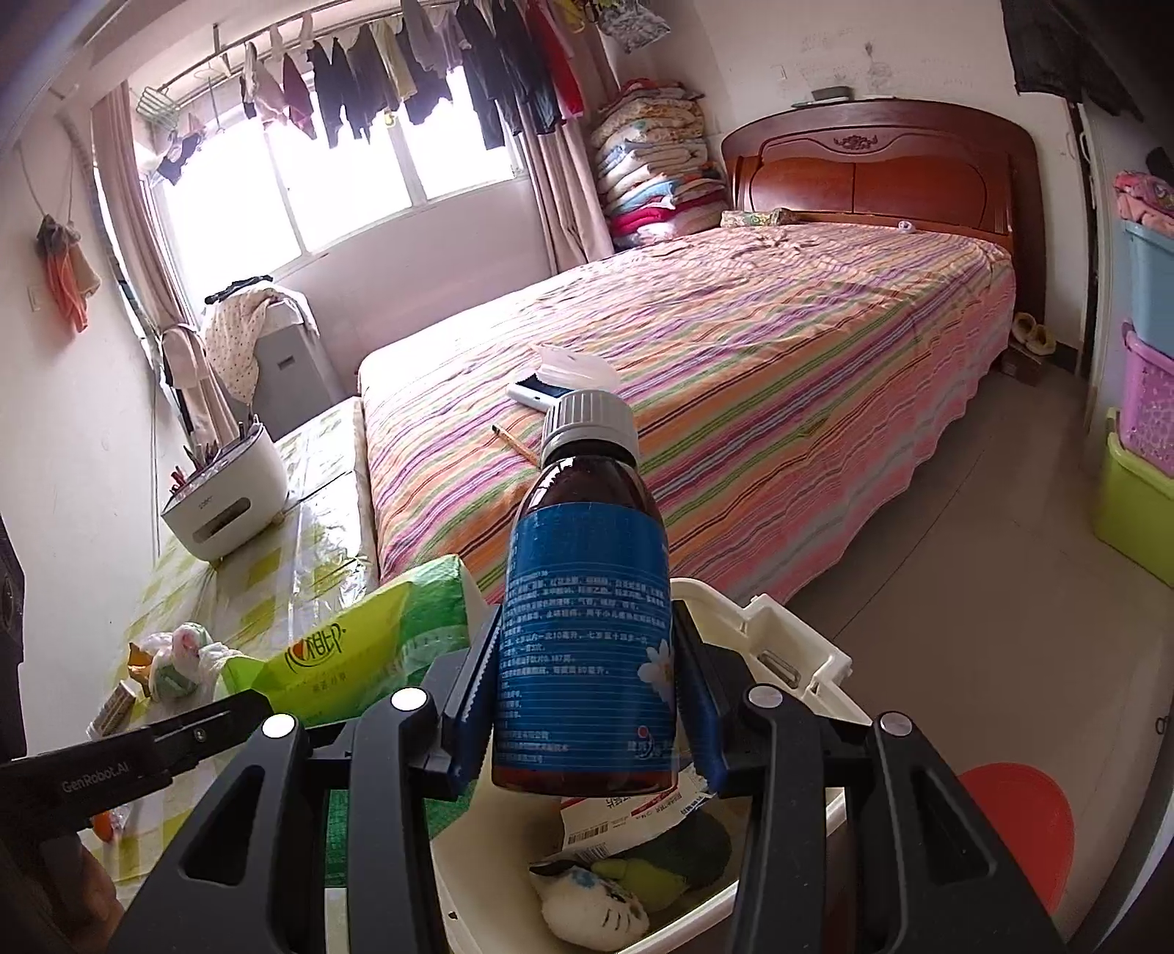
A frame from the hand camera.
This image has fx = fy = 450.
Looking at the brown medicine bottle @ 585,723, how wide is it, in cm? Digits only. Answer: 3.7
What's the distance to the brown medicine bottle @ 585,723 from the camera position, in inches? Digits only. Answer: 3.1
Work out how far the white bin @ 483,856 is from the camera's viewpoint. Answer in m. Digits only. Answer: 0.200
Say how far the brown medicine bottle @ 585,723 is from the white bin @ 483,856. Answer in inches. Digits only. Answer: 8.5
